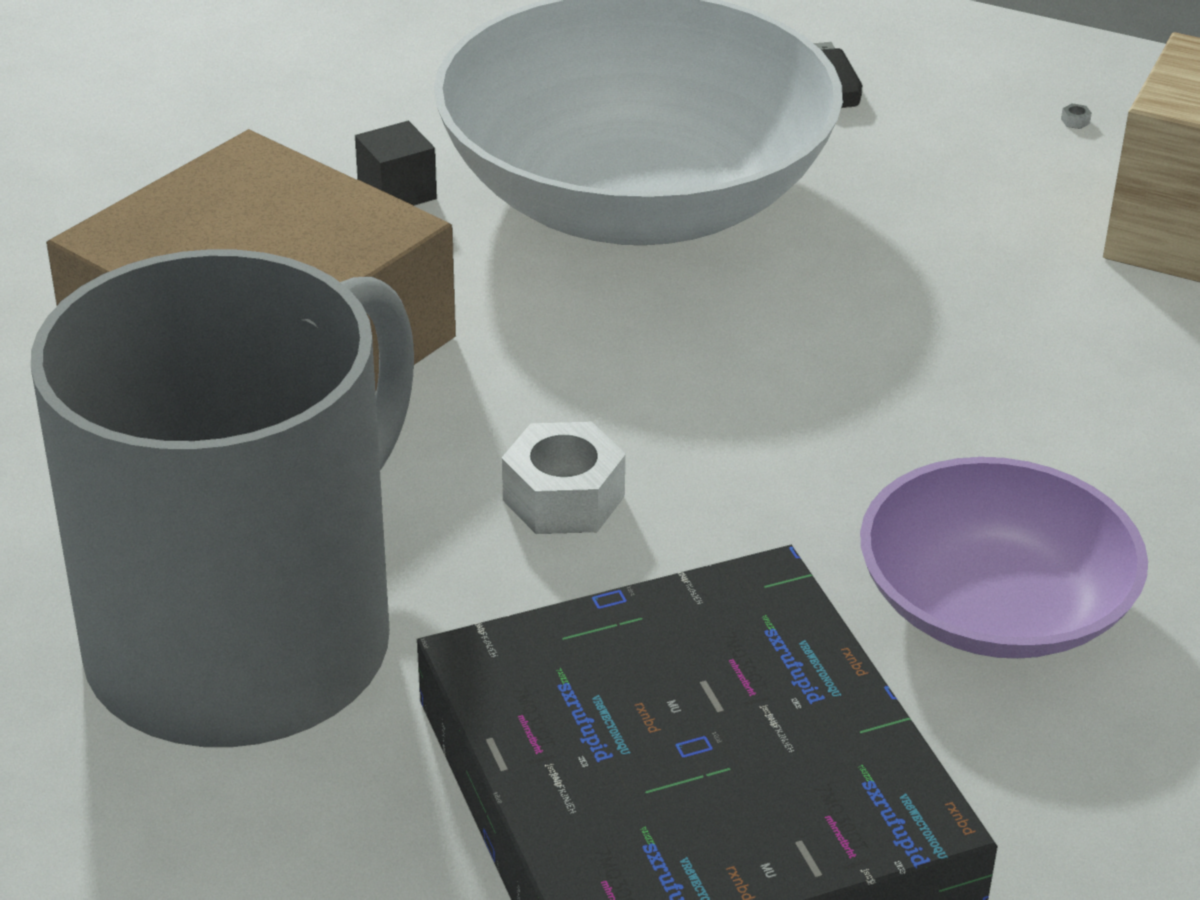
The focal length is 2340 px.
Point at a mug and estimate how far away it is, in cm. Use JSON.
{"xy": [234, 530], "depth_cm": 57.8}
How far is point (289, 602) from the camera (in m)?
0.600
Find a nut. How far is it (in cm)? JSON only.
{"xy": [1076, 116], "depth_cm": 87.7}
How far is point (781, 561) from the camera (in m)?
0.648
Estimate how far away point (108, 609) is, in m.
0.604
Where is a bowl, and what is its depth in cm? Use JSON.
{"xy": [637, 114], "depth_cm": 87.0}
